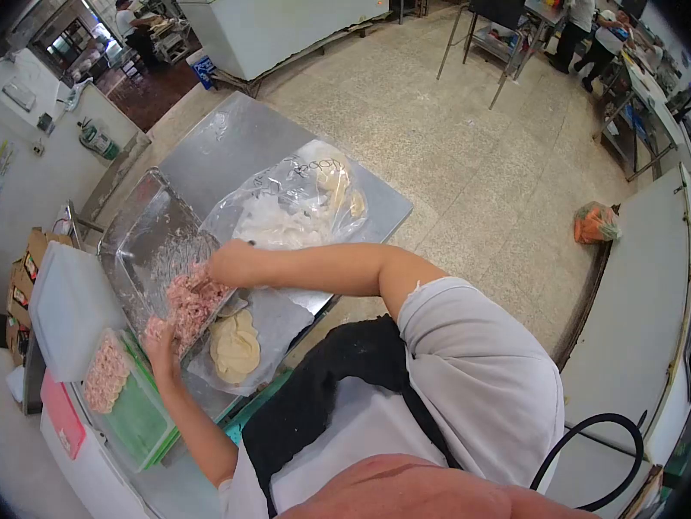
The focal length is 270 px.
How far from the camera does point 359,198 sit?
1.863 ft

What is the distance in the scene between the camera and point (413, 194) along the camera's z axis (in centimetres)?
148.3

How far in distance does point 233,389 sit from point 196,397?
0.391 feet

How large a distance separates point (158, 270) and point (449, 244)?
137.0cm

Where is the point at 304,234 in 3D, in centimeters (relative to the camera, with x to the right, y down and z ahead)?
(-8.1, -4.8, 52.1)

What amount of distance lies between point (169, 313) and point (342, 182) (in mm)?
523

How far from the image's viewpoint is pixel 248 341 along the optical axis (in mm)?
517

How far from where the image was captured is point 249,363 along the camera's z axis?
0.50 meters

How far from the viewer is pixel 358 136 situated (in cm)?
161.2

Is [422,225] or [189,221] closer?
[189,221]

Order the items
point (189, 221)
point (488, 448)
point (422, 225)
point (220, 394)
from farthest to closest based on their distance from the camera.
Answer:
1. point (422, 225)
2. point (189, 221)
3. point (220, 394)
4. point (488, 448)

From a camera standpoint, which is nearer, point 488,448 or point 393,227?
point 488,448

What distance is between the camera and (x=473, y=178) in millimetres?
1499

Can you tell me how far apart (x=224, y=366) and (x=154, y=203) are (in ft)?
1.70

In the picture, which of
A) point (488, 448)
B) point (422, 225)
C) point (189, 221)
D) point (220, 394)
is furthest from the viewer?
point (422, 225)

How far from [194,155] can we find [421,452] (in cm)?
86.2

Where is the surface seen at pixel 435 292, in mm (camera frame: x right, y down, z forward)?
(91, 34, 259)

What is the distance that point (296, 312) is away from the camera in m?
0.54

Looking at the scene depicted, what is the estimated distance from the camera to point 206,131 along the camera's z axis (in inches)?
27.18

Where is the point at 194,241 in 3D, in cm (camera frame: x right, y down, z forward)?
(-37.8, -4.5, 58.8)

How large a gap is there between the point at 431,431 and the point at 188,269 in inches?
24.47

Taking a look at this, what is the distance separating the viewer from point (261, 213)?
20.31 inches
